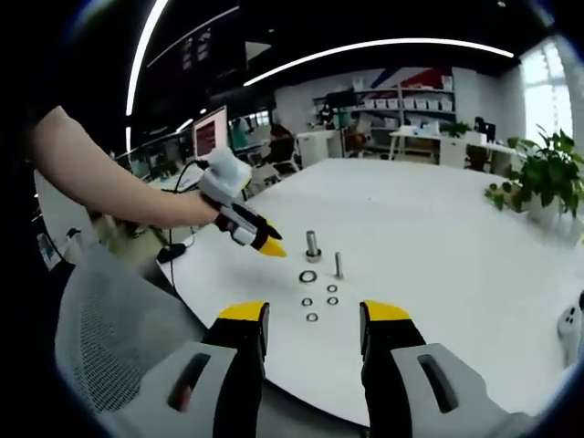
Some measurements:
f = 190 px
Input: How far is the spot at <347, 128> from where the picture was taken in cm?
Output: 403
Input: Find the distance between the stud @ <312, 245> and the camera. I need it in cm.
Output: 40
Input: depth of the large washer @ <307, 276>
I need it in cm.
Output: 37
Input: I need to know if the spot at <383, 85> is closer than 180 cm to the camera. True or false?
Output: false
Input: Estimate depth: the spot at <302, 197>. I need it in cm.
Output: 74
